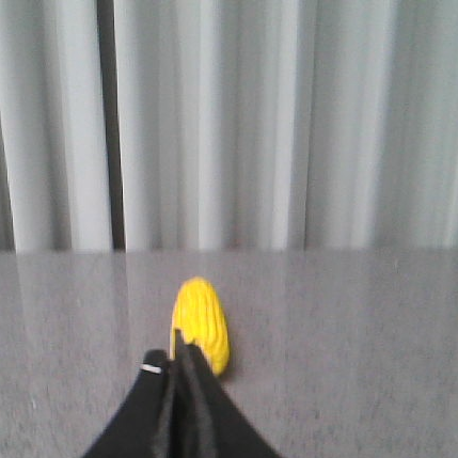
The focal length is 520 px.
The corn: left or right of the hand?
right
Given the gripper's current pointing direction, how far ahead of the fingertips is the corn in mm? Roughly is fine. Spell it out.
three hundred twenty-one millimetres
